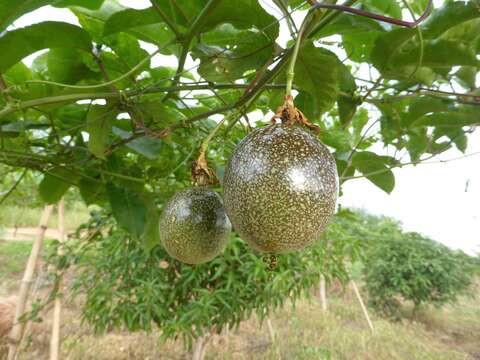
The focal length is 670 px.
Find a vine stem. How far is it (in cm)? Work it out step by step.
Location: (295, 58)
Opposite edges: (286, 98), (308, 12)
Apparent span = √((308 − 286)² + (98 − 12)²) = 89 px
Physical span ≈ 4.8 cm
Depth = focal length × physical span ÷ apparent span = 670 × 4.8 ÷ 89 = 36.1 cm
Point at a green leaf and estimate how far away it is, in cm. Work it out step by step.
Location: (233, 58)
Opposite edges: (199, 67), (272, 45)
Apparent span = √((272 − 199)² + (67 − 45)²) = 76 px
Physical span ≈ 4.9 cm
Depth = focal length × physical span ÷ apparent span = 670 × 4.9 ÷ 76 = 43.2 cm
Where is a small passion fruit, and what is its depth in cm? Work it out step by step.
Location: (280, 188)
Opposite edges: (274, 253), (286, 124)
Apparent span = √((286 − 274)² + (253 − 124)²) = 130 px
Physical span ≈ 7.2 cm
Depth = focal length × physical span ÷ apparent span = 670 × 7.2 ÷ 130 = 37.1 cm
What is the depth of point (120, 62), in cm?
50.0
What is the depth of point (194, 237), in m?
0.434
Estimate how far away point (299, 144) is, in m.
0.374
